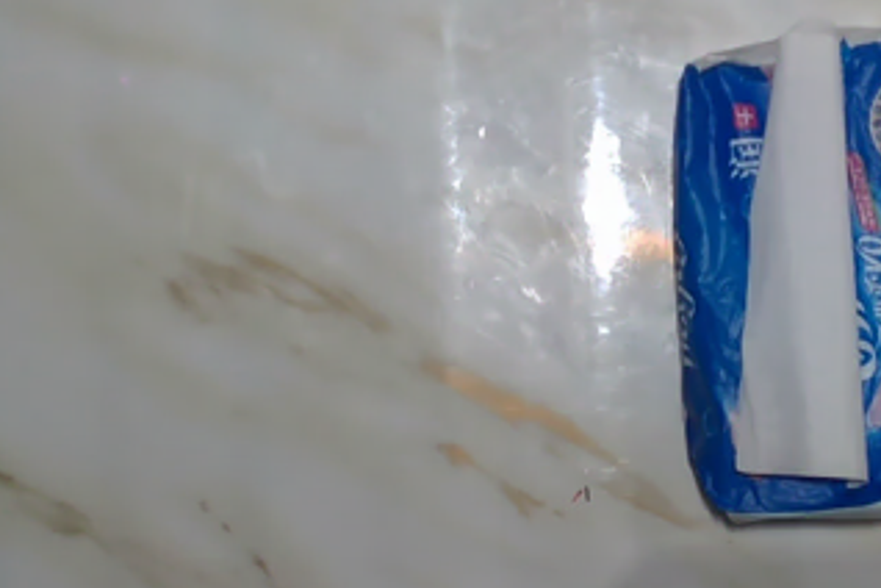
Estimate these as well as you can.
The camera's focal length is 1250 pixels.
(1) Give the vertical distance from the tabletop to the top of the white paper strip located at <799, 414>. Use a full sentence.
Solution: Measured up from the tabletop, the highest point of the white paper strip located at <799, 414> is at 5.2 cm.
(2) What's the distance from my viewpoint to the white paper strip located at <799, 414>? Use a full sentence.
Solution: The white paper strip located at <799, 414> appears at a camera distance of 37.5 cm.
